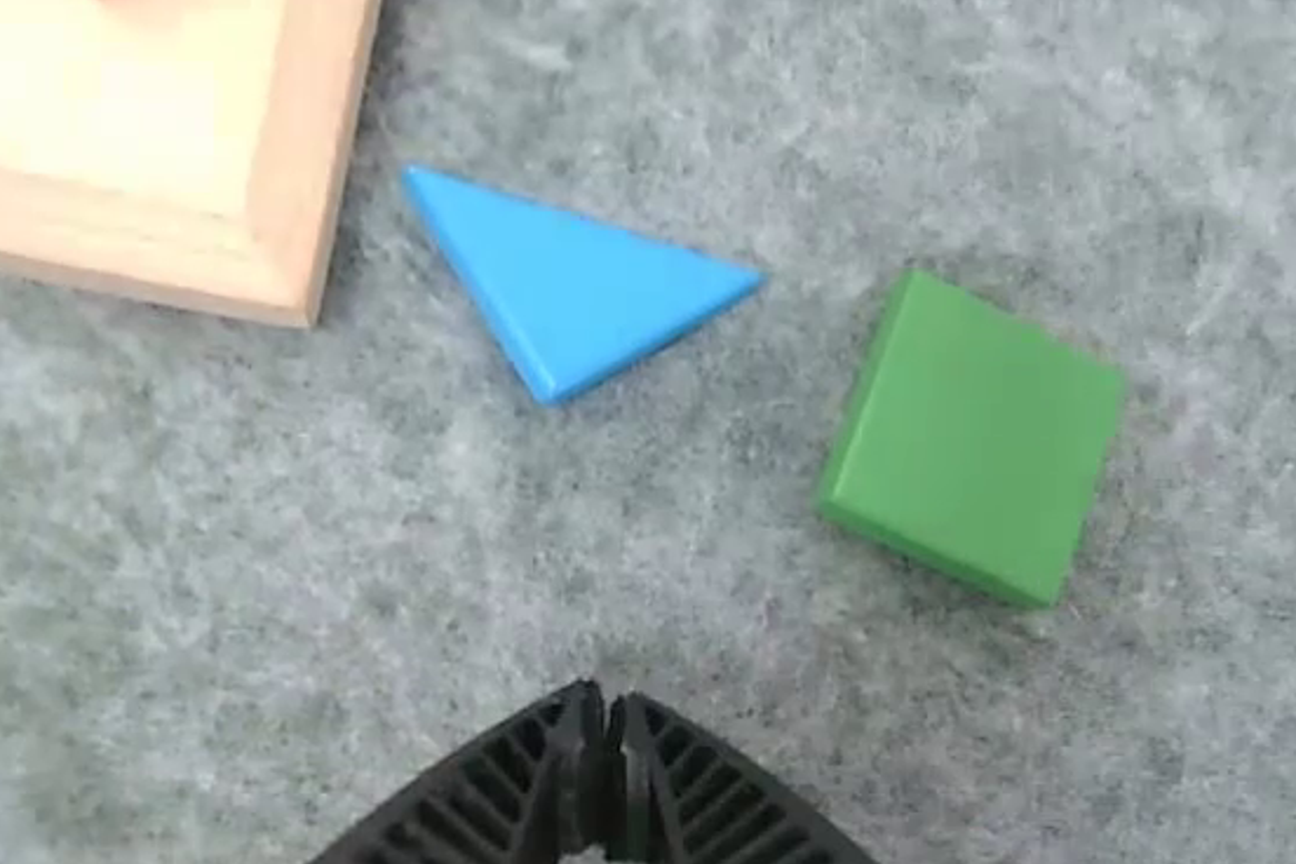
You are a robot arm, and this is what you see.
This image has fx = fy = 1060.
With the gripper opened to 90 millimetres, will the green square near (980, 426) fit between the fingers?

Yes.

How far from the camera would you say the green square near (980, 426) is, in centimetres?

14.3 centimetres.

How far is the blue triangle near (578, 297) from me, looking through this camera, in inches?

5.3 inches.

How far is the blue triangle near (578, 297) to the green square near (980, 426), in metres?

0.056 metres.

